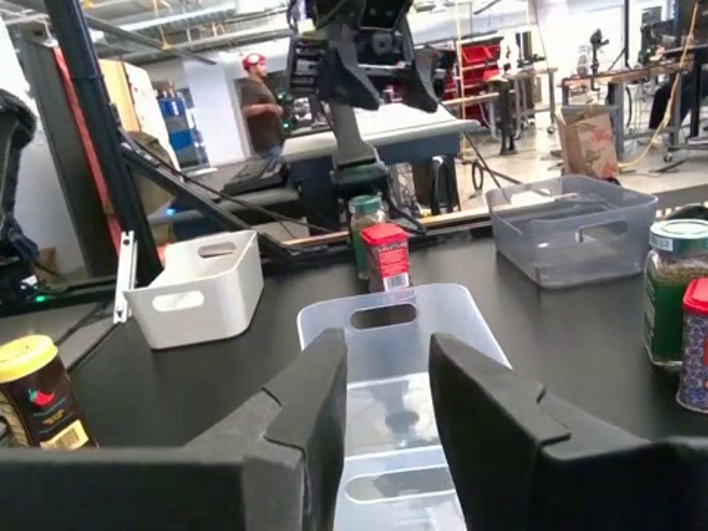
By how much should the gripper move forward to bring its tips level with the green-lidded jar at (686, 241)?
Roughly 22.9 cm.
whats the distance gripper tips -> the yellow-lidded spice jar at (21, 368)
The gap is 34.1 cm.
How far sideways must you move the gripper to be aligned with the green-lidded jar at (686, 241)?
Close to 23.3 cm right.
